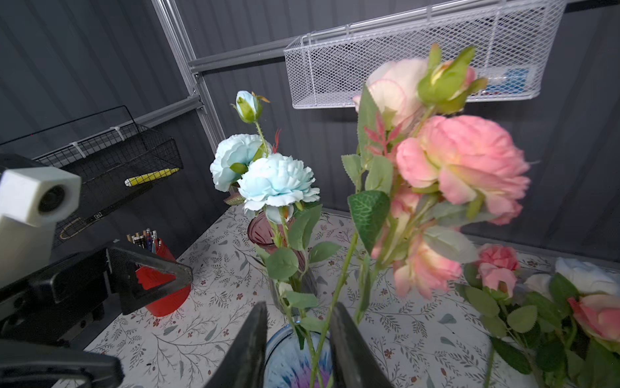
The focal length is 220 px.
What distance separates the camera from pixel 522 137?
0.44 metres

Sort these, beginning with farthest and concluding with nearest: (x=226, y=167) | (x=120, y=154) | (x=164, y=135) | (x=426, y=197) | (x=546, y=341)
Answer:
(x=164, y=135), (x=120, y=154), (x=546, y=341), (x=226, y=167), (x=426, y=197)

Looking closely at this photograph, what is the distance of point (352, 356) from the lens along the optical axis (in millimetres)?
69

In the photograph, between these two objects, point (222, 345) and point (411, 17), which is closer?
point (411, 17)

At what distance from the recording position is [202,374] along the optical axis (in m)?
0.43

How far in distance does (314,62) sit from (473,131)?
0.36 meters

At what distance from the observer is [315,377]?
0.798 feet

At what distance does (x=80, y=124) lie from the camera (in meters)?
0.49

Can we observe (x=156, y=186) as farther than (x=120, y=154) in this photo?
Yes

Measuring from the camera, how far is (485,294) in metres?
0.43

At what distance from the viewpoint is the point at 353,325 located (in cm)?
8.0

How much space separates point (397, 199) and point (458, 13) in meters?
0.40

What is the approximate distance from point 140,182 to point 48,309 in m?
0.39

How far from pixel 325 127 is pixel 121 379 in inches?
22.97

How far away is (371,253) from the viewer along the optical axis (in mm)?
151

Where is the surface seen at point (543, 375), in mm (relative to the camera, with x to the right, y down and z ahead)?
(342, 248, 352)

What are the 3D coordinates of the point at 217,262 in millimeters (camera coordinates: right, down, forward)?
(-276, 188, 650)

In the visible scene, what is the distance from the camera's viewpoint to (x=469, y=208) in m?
0.13

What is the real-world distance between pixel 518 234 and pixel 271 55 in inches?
28.18

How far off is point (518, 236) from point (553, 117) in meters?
0.27

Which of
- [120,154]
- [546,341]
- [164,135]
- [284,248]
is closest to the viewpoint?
[284,248]

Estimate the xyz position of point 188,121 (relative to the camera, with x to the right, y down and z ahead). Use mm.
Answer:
(-409, -227, 724)

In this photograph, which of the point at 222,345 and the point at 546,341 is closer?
the point at 546,341
